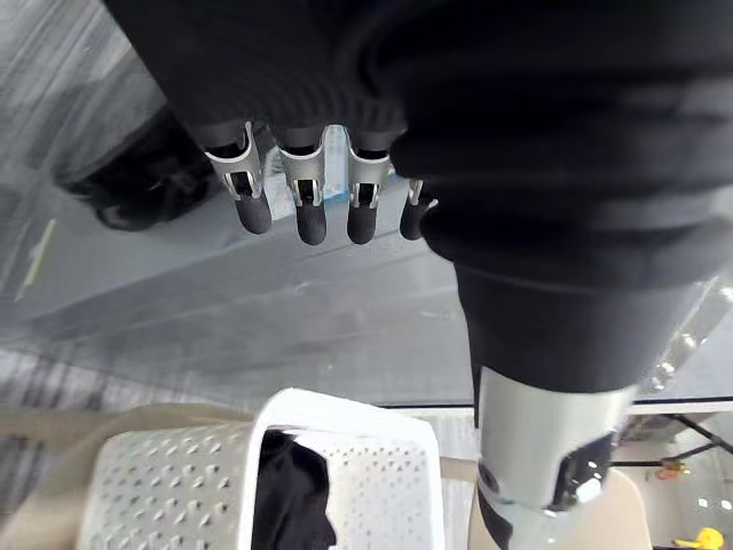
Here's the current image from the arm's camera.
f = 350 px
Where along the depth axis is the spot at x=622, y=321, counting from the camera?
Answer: 5.5 cm
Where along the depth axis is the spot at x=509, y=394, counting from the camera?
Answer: 7.5 cm
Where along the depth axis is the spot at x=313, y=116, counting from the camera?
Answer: 6.8 cm
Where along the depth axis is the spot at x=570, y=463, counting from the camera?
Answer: 8.0 cm
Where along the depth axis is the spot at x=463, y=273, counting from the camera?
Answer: 6.5 cm
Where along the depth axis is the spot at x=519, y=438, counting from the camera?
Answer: 8.0 cm
